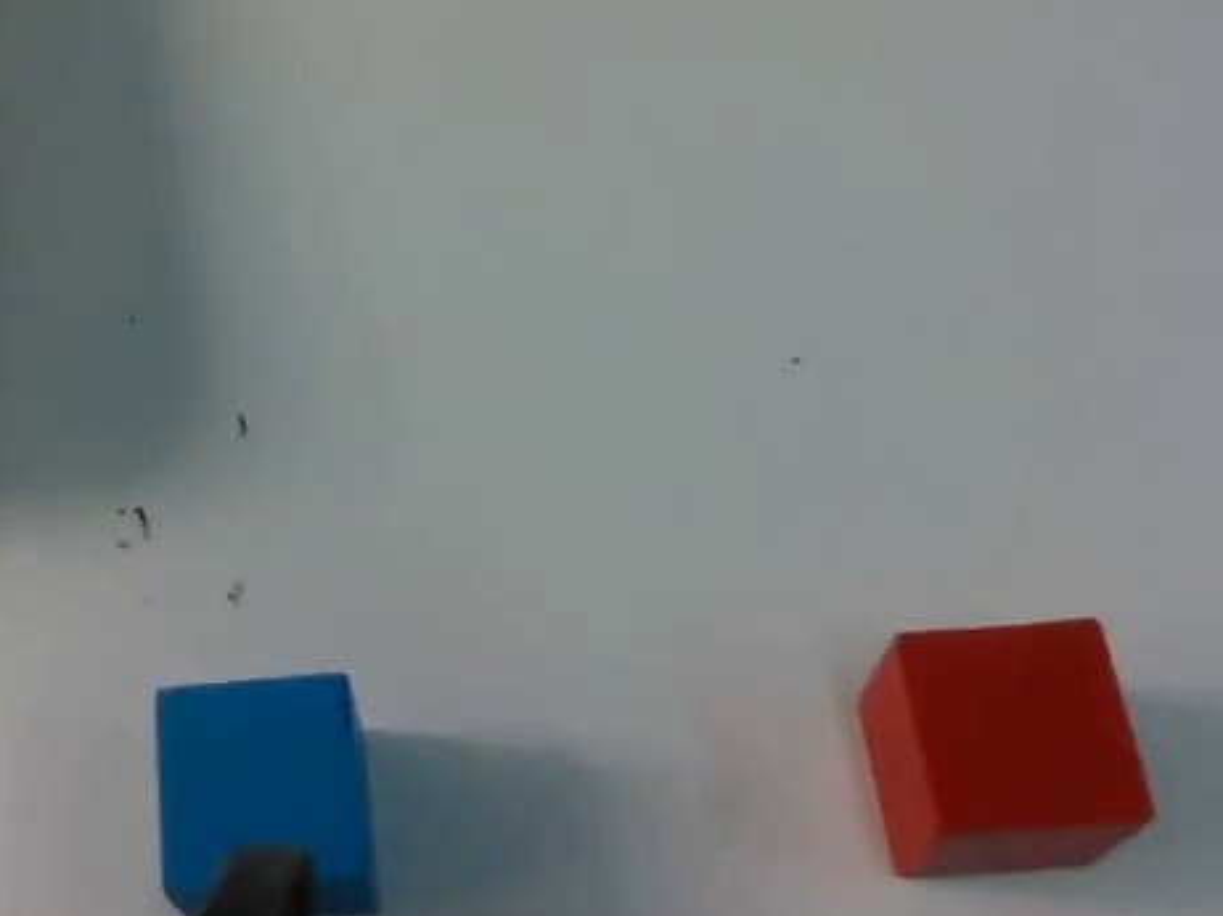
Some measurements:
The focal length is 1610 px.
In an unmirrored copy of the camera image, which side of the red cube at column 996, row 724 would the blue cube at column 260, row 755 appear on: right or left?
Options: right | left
left
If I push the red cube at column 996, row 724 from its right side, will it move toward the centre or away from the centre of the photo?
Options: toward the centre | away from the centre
toward the centre
